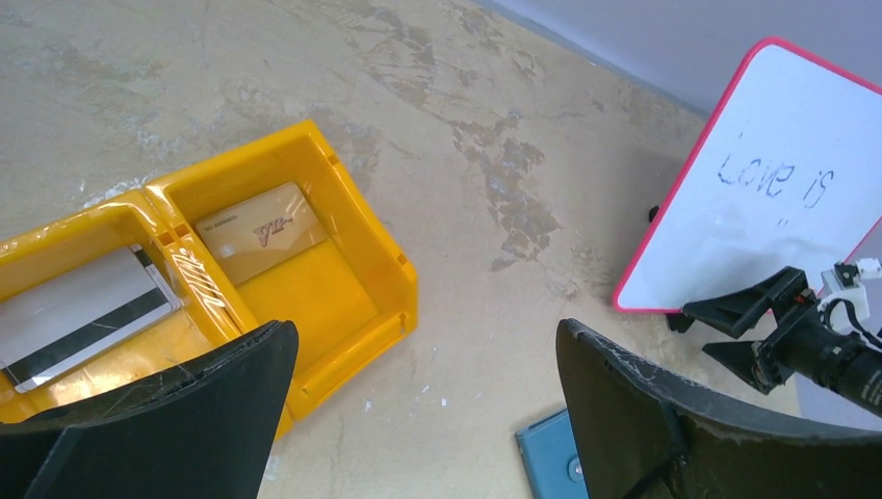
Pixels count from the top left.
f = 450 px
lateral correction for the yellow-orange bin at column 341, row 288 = left: 3 inches
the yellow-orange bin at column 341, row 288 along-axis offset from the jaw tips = 6 inches
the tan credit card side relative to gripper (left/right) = left
